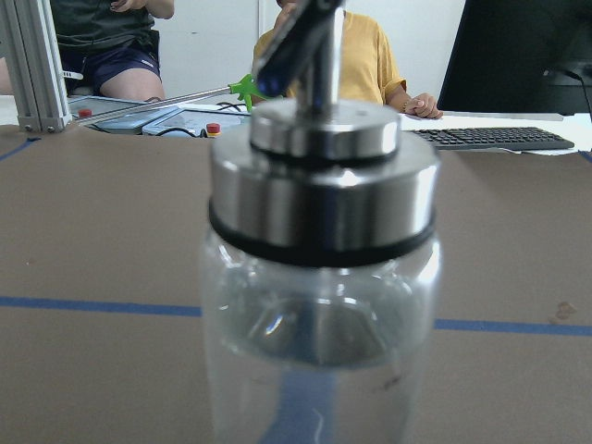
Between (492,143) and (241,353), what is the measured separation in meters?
1.03

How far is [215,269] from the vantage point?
101 millimetres

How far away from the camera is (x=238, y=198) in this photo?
3.21 inches

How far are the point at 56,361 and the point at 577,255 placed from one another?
0.42 m

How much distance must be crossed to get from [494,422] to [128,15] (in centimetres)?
173.6

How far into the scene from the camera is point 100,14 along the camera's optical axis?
1.48 m

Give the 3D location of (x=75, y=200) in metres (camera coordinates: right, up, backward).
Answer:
(-0.229, 0.021, -0.442)

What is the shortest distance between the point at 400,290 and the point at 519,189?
443mm

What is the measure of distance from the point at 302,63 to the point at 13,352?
26.4 cm

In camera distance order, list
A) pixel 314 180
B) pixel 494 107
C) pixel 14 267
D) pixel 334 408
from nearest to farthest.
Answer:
pixel 314 180
pixel 334 408
pixel 14 267
pixel 494 107

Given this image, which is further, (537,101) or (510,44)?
(537,101)

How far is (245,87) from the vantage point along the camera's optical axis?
1100 millimetres

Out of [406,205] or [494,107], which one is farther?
[494,107]

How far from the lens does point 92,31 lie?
1481 millimetres

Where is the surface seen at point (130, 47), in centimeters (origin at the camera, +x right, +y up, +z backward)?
(-60.9, 63.4, -156.5)

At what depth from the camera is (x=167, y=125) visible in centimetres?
97.2

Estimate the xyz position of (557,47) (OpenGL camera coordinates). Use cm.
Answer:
(43.1, 28.7, -70.6)

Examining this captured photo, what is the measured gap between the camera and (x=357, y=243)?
7.9cm

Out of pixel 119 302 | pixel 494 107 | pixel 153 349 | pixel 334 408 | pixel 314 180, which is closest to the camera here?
pixel 314 180

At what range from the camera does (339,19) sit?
8.2cm

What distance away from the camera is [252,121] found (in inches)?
3.51

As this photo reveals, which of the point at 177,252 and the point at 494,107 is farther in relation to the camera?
the point at 494,107

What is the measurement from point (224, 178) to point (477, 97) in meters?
0.75
